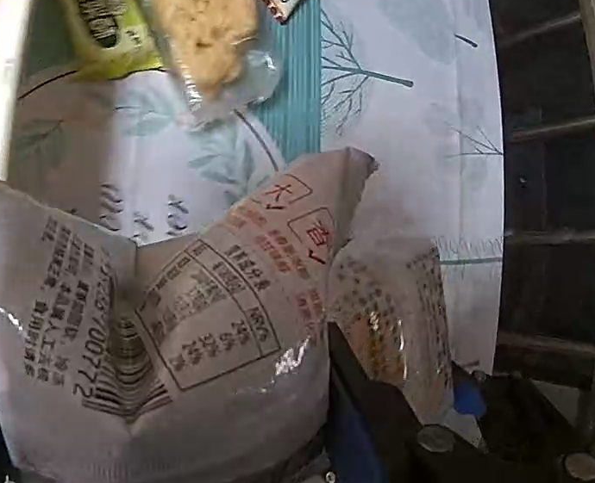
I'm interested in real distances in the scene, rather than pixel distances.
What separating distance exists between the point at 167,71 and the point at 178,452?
0.24m

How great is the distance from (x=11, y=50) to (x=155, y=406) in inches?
5.77

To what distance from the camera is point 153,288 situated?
97 mm

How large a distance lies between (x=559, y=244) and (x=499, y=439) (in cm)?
37.5

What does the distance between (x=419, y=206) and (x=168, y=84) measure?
202 mm

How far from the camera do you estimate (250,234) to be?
107 millimetres

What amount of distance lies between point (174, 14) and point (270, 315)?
8.50 inches

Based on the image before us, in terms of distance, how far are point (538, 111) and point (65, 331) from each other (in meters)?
0.60

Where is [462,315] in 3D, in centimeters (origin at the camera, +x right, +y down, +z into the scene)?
(13.6, 6.0, 41.5)

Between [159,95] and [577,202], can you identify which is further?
[577,202]

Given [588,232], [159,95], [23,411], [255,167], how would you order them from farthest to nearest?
1. [588,232]
2. [255,167]
3. [159,95]
4. [23,411]

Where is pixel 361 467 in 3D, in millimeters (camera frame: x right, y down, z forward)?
(13, 39, 87)

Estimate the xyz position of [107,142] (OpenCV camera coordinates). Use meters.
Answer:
(-0.099, -0.052, 0.263)

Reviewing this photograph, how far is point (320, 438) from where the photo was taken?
0.338ft

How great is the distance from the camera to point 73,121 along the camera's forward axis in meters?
0.25

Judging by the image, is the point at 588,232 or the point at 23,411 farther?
the point at 588,232

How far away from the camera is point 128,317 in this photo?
0.09 m

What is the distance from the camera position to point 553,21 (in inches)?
20.69

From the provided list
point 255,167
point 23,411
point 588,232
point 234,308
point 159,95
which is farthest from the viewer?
point 588,232

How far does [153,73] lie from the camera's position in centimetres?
27.6

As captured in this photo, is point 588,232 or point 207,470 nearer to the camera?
point 207,470

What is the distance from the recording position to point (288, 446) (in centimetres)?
9.5

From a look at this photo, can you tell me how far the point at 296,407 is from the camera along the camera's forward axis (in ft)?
0.31
